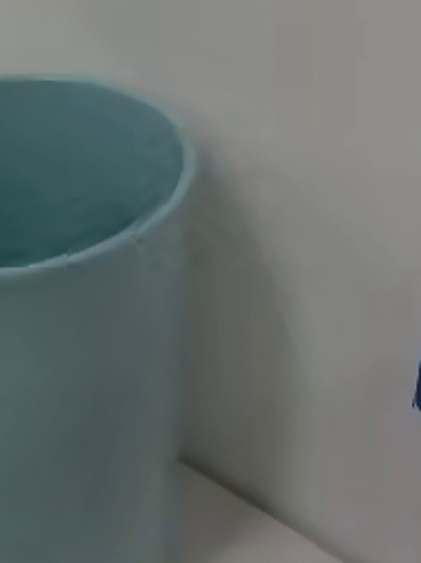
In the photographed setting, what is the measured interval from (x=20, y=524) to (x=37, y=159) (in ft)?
0.548

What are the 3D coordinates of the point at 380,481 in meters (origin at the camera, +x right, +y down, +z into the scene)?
(0.076, 0.089, 0.423)

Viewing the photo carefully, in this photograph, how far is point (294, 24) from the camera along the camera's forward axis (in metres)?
0.327

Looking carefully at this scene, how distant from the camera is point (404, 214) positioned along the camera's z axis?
343mm

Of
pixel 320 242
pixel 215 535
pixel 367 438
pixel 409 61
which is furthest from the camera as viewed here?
pixel 215 535

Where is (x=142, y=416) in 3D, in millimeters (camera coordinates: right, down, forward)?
(-28, 51, 347)

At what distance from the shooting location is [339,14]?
31.4 cm

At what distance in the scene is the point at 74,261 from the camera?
27.8 cm

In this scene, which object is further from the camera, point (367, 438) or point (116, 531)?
point (367, 438)

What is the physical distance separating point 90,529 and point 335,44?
0.709 ft

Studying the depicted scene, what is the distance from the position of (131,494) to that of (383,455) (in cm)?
11.8

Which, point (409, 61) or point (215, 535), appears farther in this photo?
point (215, 535)

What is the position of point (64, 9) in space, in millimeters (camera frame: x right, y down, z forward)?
(-69, -129, 390)

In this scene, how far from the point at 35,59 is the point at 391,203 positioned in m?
0.192

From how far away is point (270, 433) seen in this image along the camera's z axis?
452 millimetres

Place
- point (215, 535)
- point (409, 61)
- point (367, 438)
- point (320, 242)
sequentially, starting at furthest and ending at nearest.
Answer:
point (215, 535)
point (367, 438)
point (320, 242)
point (409, 61)

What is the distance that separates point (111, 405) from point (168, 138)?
0.113 metres

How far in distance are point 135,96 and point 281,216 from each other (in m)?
0.082

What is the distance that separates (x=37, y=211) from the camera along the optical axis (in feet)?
1.404

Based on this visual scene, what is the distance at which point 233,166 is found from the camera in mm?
380

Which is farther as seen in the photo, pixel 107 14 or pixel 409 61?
pixel 107 14

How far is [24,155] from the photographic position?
411mm

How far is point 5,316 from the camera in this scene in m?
0.280
